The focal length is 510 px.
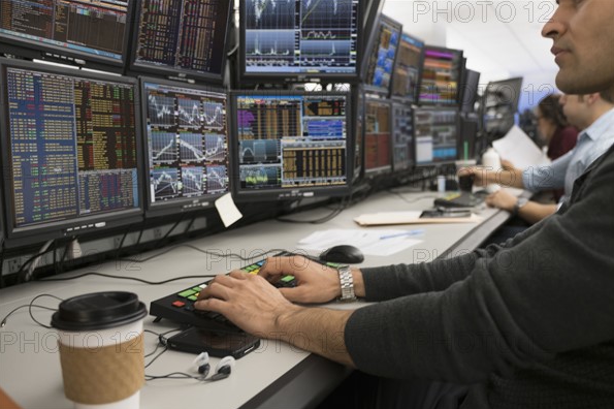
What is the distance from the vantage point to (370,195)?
9.67 ft

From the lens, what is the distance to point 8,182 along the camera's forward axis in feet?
3.49

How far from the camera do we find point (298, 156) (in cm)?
187

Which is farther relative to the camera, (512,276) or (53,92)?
(53,92)

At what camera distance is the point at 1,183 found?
3.45 feet

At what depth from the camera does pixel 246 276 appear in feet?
3.33

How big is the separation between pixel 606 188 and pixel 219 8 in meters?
1.31

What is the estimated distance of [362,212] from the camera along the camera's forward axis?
2.36 metres

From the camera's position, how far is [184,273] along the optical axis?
4.38 feet

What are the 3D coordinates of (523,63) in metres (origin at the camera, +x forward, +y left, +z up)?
(13.11, -5.53, 3.60)

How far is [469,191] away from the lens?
2.86 meters

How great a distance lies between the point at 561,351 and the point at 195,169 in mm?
1146

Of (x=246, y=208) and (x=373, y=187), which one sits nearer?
(x=246, y=208)

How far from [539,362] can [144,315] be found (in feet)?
1.92

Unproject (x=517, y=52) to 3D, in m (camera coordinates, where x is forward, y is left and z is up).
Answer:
(11.35, -4.65, 3.36)

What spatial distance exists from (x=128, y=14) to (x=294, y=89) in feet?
2.34

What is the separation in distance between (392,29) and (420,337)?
7.54ft

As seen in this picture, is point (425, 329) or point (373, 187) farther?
point (373, 187)

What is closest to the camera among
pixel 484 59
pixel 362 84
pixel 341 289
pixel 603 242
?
pixel 603 242

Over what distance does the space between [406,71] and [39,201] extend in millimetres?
2401

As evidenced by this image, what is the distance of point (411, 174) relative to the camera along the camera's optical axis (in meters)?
3.48

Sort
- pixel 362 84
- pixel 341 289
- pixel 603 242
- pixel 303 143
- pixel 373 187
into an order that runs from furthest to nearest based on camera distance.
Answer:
pixel 373 187 → pixel 362 84 → pixel 303 143 → pixel 341 289 → pixel 603 242

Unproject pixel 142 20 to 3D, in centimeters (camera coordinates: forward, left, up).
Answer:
(141, 45, 50)
